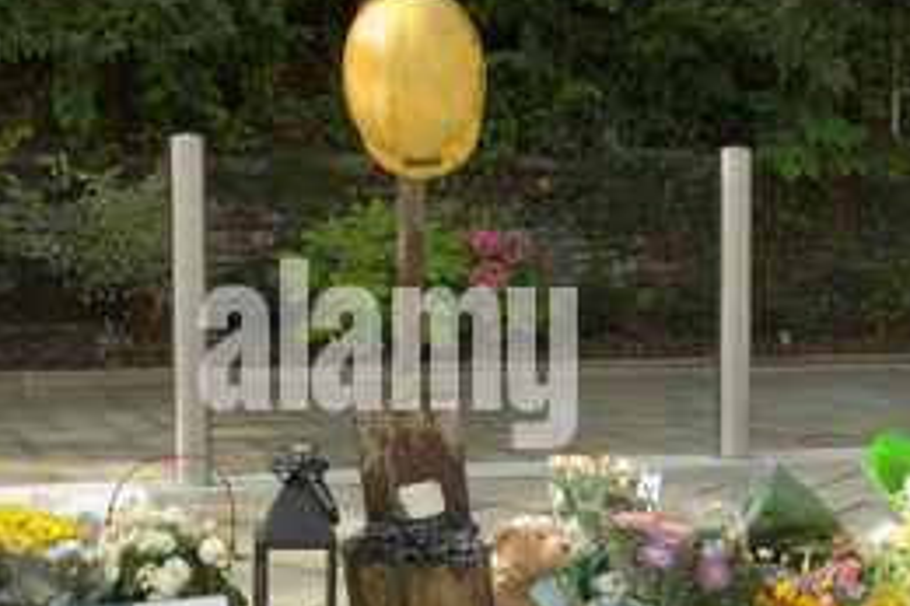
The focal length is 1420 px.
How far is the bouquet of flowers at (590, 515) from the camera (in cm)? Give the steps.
Endpoints: (585, 454), (585, 600)
Physical size ≈ 35.3 cm
Size in the image = 600 - 454 = 146 px
Distance = focal length × physical size / size in the image = 1420 × 35.3 / 146 = 343.3 cm
